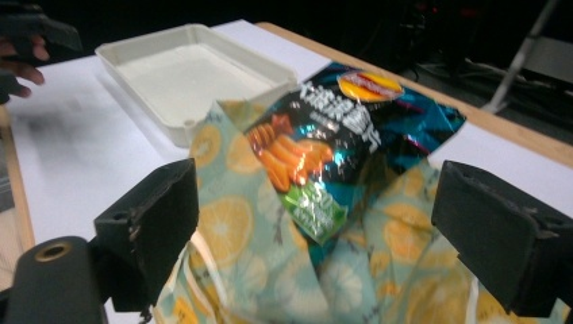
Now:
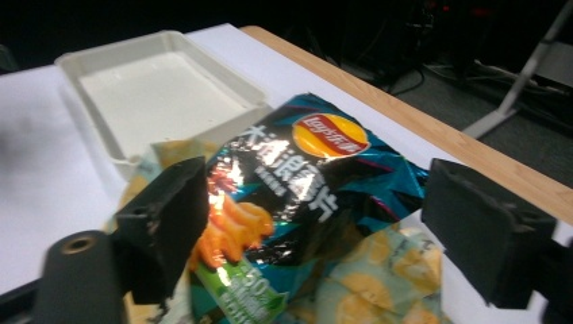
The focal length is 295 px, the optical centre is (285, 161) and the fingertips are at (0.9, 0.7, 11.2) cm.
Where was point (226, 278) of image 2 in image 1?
[296, 198]
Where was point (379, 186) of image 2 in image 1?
[413, 126]
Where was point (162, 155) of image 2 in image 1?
[224, 110]
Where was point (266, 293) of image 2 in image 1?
[332, 206]
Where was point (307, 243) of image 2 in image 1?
[361, 168]
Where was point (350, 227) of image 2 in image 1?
[387, 166]
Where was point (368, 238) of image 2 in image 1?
[402, 176]
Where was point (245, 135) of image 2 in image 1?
[296, 91]
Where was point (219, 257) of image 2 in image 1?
[288, 183]
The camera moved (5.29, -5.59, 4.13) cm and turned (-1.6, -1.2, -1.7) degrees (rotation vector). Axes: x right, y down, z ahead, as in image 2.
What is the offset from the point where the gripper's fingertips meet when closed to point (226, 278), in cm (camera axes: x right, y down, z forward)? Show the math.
Match in image 1: (296, 198)
Lens distortion: small
Corrected for the turn = (296, 198) rotated by (1.6, 1.2, 1.7) degrees = (301, 190)
Disparity in y = 190 - 278 = -88 px
Pixels from centre = 190 - 161 = 29 px
Depth = (focal length × move down - pixels from centre × move ahead) / disparity = (295 × (-5.59) - 29 × 4.13) / (-88) = (-1649.05 - 119.77) / (-88) = -1768.82 / (-88) = 20.1 cm
Right of the camera = (x - centre x) × depth / focal length = (226 - 285) × 20.1 / 295 = -4.0 cm
Down from the camera = (y - centre y) × depth / focal length = (278 - 161) × 20.1 / 295 = 8.0 cm
Offset = (right, down, depth) - fingertips = (-4.0, 8.0, 20.1) - (0.9, 0.7, 11.2) = (-4.9, 7.3, 8.9) cm
Is that point where the fingertips would close? no
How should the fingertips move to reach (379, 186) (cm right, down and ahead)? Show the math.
Match in image 1: (413, 126)
Lens distortion: small
Corrected for the turn = (413, 126) rotated by (1.6, 1.2, 1.7) degrees = (422, 121)
Disparity in y = 121 - 186 = -65 px
Pixels from centre = 121 - 161 = -40 px
Depth = (focal length × move down - pixels from centre × move ahead) / disparity = (295 × (-5.59) - (-40) × 4.13) / (-65) = (-1649.05 - (-165.2)) / (-65) = -1483.85 / (-65) = 22.8 cm
Right of the camera = (x - centre x) × depth / focal length = (379 - 285) × 22.8 / 295 = 7.3 cm
Down from the camera = (y - centre y) × depth / focal length = (186 - 161) × 22.8 / 295 = 1.9 cm
Offset = (right, down, depth) - fingertips = (7.3, 1.9, 22.8) - (0.9, 0.7, 11.2) = (6.4, 1.2, 11.6) cm
Is that point where the fingertips would close? no
